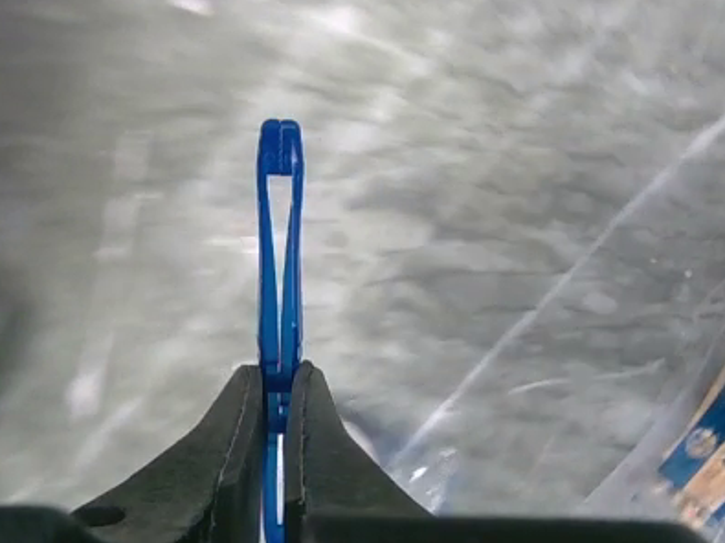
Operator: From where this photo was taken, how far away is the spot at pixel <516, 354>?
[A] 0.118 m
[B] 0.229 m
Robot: [B] 0.229 m
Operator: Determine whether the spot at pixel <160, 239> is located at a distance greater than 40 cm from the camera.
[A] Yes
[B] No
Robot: [B] No
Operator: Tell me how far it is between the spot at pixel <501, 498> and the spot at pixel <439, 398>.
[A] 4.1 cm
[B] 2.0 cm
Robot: [A] 4.1 cm
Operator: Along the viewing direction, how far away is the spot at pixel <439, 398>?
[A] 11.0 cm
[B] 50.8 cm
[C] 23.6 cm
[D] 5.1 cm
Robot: [C] 23.6 cm
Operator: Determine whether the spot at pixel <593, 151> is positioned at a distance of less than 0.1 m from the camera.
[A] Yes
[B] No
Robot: [B] No
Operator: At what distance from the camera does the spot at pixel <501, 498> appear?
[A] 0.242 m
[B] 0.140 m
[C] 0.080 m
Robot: [A] 0.242 m
